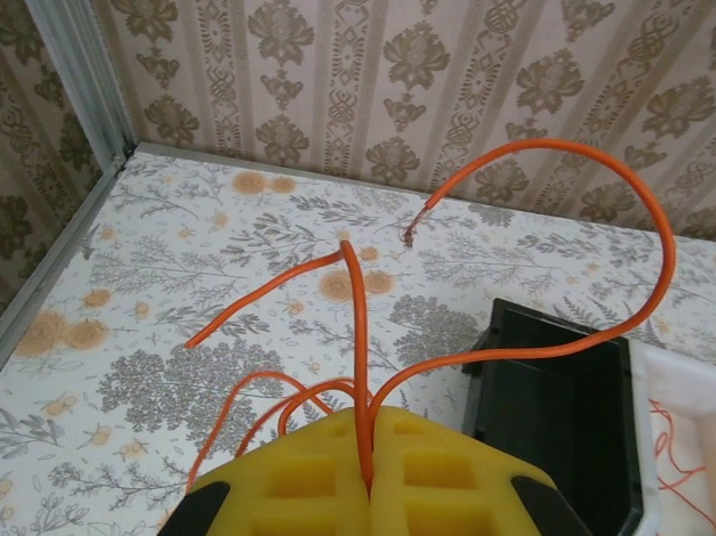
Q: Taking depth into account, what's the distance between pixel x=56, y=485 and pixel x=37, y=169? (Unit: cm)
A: Close to 32cm.
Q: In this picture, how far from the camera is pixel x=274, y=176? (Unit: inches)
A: Depth: 22in.
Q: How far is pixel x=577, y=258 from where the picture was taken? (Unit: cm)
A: Somewhere near 53cm.
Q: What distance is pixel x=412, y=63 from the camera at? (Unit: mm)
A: 462mm or so.
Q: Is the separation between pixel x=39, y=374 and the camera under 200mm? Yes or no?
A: No.
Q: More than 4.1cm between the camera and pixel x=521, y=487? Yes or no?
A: Yes.
